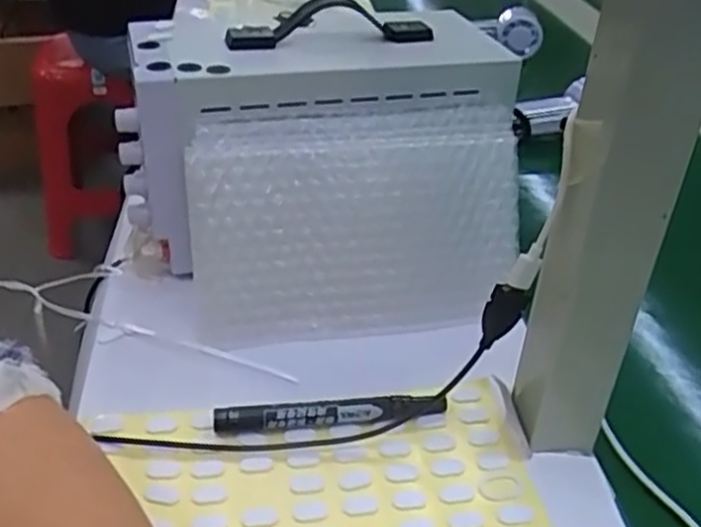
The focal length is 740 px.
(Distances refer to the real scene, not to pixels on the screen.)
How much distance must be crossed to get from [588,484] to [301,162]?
0.249 metres

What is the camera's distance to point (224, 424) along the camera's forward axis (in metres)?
0.412

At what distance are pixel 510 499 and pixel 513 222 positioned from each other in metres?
0.204

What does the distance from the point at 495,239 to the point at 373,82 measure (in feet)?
0.439

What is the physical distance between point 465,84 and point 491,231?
0.106m

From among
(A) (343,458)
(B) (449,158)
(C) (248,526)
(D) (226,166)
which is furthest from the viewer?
(B) (449,158)

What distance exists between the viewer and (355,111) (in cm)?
49.4

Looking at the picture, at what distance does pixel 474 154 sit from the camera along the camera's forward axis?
0.492 m

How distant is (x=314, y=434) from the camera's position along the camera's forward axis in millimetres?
416

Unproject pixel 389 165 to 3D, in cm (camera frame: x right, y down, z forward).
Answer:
(2.5, -6.3, 47.7)

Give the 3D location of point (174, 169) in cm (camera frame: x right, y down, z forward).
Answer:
(-10.9, -5.8, 45.9)

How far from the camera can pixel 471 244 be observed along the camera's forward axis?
496 mm

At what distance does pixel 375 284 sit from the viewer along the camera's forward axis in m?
0.491

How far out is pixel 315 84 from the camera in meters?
0.488

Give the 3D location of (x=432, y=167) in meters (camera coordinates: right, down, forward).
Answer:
(0.053, -0.062, 0.486)

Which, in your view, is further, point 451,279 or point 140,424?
point 451,279

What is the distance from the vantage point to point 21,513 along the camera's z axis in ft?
0.924

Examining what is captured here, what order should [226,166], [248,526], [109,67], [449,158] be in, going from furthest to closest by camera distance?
[109,67] > [449,158] > [226,166] > [248,526]

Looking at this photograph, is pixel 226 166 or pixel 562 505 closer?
pixel 562 505

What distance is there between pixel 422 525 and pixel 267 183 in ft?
0.713

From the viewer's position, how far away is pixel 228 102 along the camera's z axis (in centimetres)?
46.8

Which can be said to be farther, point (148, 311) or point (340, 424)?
point (148, 311)

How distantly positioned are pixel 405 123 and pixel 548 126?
0.348 m
